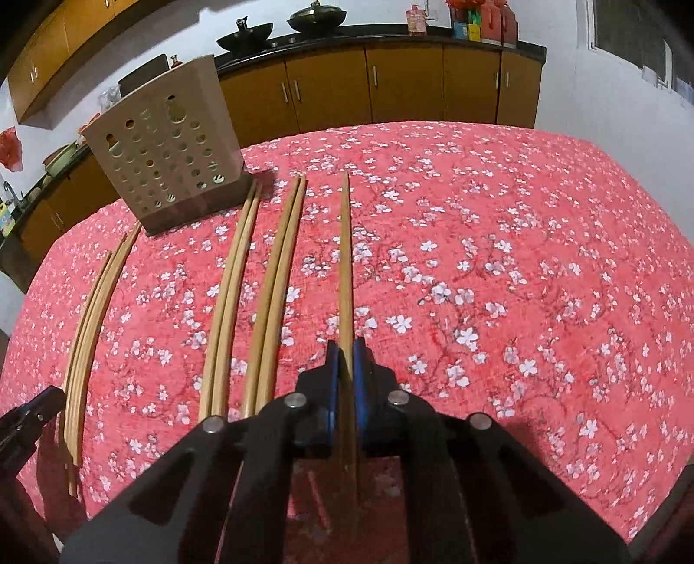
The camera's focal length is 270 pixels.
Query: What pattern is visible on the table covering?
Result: It has a pattern of small white blossoms on a pinkish-red background.
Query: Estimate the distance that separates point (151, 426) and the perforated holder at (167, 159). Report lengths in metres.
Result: 0.206 metres
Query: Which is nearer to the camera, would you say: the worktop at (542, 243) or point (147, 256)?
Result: the worktop at (542, 243)
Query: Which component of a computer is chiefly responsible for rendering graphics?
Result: The graphics processing unit (GPU)
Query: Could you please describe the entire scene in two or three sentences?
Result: A dark gripper reaches over a table on which several slender wooden sticks and a perforated holder have been placed. Behind the table is a kitchen with brown cabinets, dark counters and some cookware. The walls are pale, and a window is partly visible at the right.
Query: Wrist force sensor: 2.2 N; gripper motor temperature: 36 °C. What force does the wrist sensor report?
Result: 2.2 N
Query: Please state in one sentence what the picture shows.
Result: The picture shows a gripper above a covered table bearing chopsticks and a holder, in a kitchen.
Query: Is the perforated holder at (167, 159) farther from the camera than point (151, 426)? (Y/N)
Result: Y
